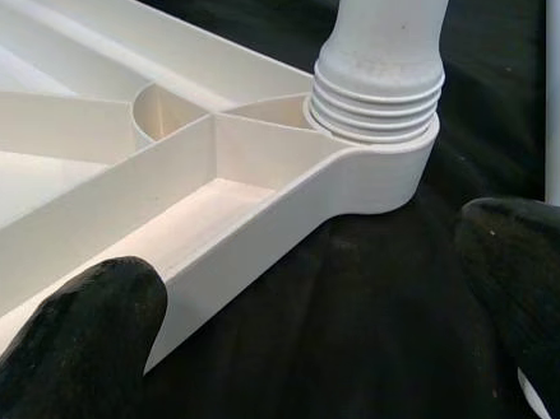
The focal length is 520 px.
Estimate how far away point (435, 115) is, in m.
0.189
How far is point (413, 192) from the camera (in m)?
0.195
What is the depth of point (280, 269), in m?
0.165
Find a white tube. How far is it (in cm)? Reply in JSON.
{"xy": [378, 71], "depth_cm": 16.8}
